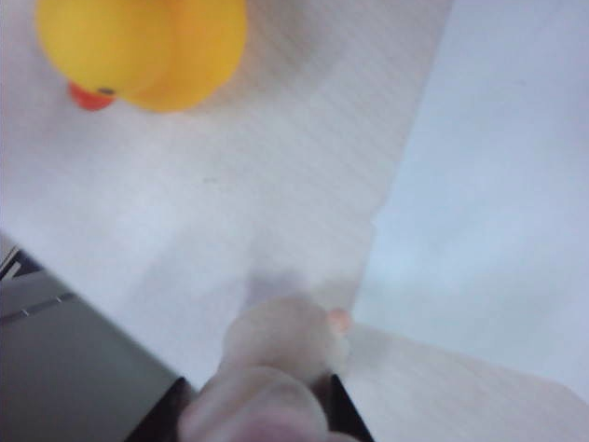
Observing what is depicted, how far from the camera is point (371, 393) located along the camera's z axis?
0.138m

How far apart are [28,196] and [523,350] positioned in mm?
163

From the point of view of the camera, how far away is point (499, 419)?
13.5 cm

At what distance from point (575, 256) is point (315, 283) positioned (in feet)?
0.255

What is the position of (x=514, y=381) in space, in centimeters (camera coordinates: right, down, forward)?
(6.9, 5.0, 13.3)

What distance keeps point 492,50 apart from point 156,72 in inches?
3.54

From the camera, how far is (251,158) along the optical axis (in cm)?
12.9

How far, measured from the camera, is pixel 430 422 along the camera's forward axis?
0.138 metres

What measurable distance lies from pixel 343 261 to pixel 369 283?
11 mm

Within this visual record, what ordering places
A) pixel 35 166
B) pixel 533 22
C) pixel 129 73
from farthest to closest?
pixel 35 166, pixel 533 22, pixel 129 73

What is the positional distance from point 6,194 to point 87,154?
0.031 meters

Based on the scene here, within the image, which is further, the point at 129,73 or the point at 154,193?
the point at 154,193

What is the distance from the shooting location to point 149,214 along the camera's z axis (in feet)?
0.443

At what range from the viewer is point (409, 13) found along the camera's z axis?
0.118 metres

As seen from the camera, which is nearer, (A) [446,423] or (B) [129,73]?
(B) [129,73]

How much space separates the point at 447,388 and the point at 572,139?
3.29 inches

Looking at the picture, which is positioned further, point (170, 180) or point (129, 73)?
point (170, 180)

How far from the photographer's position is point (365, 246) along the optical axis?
0.427 feet

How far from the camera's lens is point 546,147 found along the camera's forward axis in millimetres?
121

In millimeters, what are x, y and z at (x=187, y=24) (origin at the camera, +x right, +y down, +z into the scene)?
(-24, -45, 97)

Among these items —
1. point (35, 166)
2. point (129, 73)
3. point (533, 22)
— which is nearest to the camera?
point (129, 73)

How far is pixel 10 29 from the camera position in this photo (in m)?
0.129

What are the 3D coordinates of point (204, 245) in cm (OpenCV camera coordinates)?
(-2.9, 0.8, 13.5)
